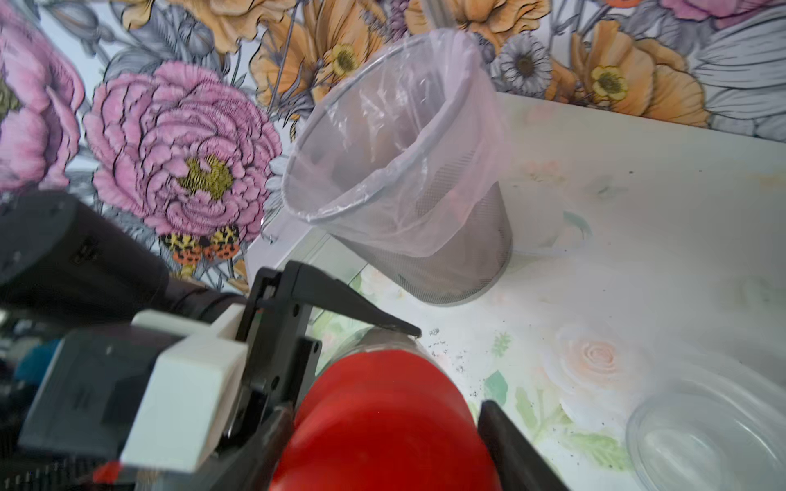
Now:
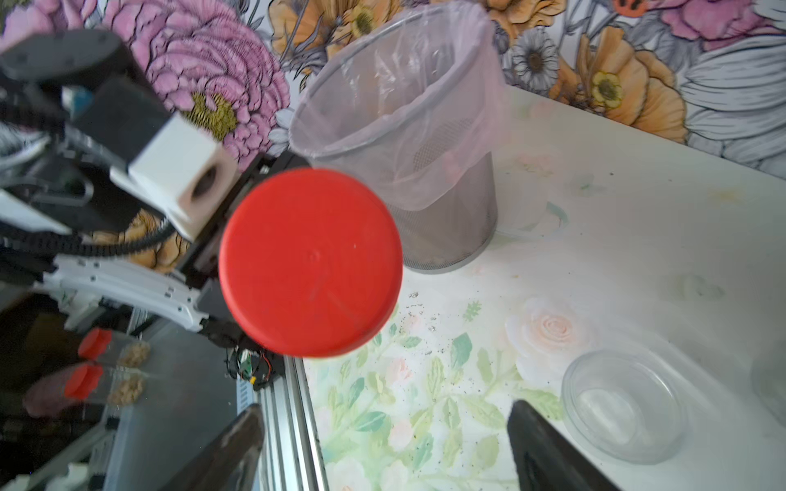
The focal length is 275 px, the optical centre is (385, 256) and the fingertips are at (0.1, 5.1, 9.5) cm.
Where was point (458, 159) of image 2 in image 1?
[464, 196]
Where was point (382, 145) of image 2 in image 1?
[380, 201]
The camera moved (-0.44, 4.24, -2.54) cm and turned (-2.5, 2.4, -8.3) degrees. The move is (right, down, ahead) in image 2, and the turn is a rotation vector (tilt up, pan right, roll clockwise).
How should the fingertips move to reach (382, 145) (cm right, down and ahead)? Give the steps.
In image 1: (380, 201)
Lens distortion: small, but non-square pixels can throw off triangulation
Estimated depth ≈ 26.8 cm
Right of the camera ≈ -0.4 cm
Down from the camera ≈ -10.0 cm
Offset = (right, down, depth) - fingertips = (-0.4, -10.0, 26.8) - (0.1, 5.1, 9.5) = (-0.5, -15.1, 17.3) cm
Would closing now pinch that exact spot? no
